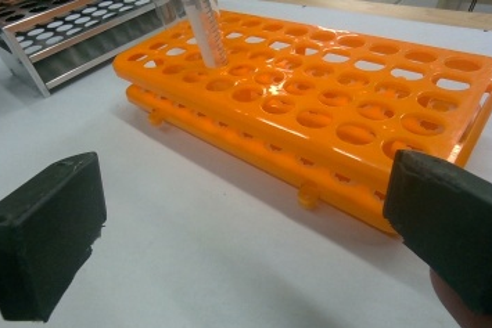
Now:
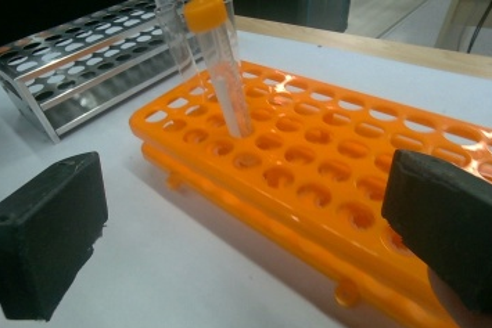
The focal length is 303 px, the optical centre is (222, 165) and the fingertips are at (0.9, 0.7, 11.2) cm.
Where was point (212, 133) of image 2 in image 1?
[190, 67]
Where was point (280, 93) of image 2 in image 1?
[256, 33]
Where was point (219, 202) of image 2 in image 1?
[197, 132]
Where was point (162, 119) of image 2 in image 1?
[144, 59]
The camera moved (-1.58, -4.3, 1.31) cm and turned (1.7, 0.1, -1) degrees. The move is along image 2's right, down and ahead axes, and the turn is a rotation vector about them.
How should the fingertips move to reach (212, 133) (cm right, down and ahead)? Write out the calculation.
Match in image 1: (190, 67)
Lens distortion: small
Without the rotation = (190, 67) rotated by (-1.7, -0.1, 1) degrees = (191, 76)
Disparity in y = 76 − 133 = -57 px
Pixels from centre = 76 − 165 = -89 px
Depth = (focal length × move down − pixels from centre × move ahead) / disparity = (303 × (-4.3) − (-89) × 1.31) / (-57) = (-1302.9 − (-116.59)) / (-57) = -1186.31 / (-57) = 20.8 cm
Right of the camera = (x − centre x) × depth / focal length = (212 − 222) × 20.8 / 303 = -0.7 cm
Down from the camera = (y − centre y) × depth / focal length = (133 − 165) × 20.8 / 303 = -2.2 cm
From the fingertips = (right, down, depth) − fingertips = (-0.7, -2.2, 20.8) − (0.9, 0.7, 11.2) = (-1.6, -2.9, 9.6) cm
Would the fingertips close on that exact spot? no
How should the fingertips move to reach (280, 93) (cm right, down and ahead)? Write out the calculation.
Match in image 1: (256, 33)
Lens distortion: small
Without the rotation = (256, 33) rotated by (-1.7, -0.1, 1) degrees = (257, 44)
Disparity in y = 44 − 93 = -49 px
Pixels from centre = 44 − 165 = -121 px
Depth = (focal length × move down − pixels from centre × move ahead) / disparity = (303 × (-4.3) − (-121) × 1.31) / (-49) = (-1302.9 − (-158.51)) / (-49) = -1144.39 / (-49) = 23.4 cm
Right of the camera = (x − centre x) × depth / focal length = (280 − 222) × 23.4 / 303 = 4.5 cm
Down from the camera = (y − centre y) × depth / focal length = (93 − 165) × 23.4 / 303 = -5.6 cm
From the fingertips = (right, down, depth) − fingertips = (4.5, -5.6, 23.4) − (0.9, 0.7, 11.2) = (3.6, -6.3, 12.2) cm
Would the fingertips close on that exact spot? no
